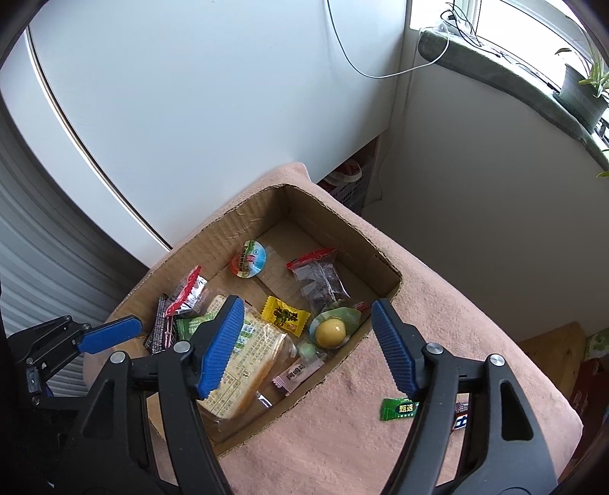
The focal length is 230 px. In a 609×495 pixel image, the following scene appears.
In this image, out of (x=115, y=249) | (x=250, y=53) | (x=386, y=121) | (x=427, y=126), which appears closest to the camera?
(x=250, y=53)

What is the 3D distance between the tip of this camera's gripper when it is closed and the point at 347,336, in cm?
9.6

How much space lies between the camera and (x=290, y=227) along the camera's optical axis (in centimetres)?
28.2

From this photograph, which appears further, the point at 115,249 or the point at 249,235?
the point at 115,249

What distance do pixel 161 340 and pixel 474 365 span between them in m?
0.241

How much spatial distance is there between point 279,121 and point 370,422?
0.390 meters

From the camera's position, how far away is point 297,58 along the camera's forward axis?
0.247m

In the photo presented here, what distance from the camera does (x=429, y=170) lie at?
59.8 cm

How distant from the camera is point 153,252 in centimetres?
26.2

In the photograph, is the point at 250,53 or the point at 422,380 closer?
the point at 422,380

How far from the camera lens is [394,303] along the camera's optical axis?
0.233 m

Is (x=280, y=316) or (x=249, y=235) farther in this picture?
(x=249, y=235)

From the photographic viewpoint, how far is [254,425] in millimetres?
152

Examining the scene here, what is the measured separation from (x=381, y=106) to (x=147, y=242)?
1.872ft

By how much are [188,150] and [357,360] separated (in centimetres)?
28.9

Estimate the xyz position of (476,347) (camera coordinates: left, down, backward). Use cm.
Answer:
(-19.5, 12.3, -19.5)

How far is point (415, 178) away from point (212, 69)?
64.7 cm

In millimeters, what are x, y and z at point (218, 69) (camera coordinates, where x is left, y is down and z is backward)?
(93, -184, -189)

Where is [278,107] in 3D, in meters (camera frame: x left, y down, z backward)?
(0.038, -0.185, -0.288)

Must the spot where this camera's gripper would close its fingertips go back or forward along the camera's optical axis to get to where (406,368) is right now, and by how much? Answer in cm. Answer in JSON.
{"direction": "back", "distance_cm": 6.2}

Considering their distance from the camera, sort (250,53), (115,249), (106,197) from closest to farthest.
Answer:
(106,197)
(250,53)
(115,249)

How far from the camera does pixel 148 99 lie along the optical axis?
0.508ft

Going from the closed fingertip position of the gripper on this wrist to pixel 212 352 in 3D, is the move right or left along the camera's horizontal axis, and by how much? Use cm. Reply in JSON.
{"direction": "left", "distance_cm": 3.5}

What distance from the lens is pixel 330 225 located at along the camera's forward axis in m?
0.235

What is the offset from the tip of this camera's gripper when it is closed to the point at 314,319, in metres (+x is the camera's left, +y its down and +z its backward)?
(-0.007, 0.036, -0.078)

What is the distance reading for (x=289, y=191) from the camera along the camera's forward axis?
0.249 metres

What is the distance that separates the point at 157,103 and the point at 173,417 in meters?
0.245
